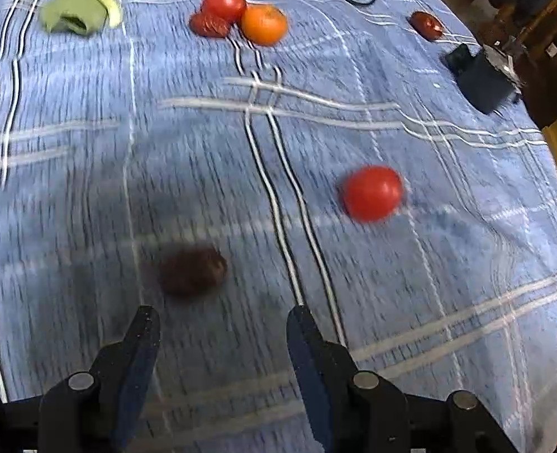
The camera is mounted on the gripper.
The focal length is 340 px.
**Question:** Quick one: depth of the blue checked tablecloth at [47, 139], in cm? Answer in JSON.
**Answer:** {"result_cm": 13.9}

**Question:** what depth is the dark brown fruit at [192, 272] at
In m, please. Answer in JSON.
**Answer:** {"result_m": 0.131}

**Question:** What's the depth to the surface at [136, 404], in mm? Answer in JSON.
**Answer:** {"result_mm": 77}

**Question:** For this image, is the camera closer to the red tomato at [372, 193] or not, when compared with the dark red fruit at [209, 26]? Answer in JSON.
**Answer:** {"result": true}

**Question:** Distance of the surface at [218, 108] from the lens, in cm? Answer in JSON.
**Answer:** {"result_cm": 17.2}

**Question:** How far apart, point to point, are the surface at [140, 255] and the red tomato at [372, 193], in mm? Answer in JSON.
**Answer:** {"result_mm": 113}

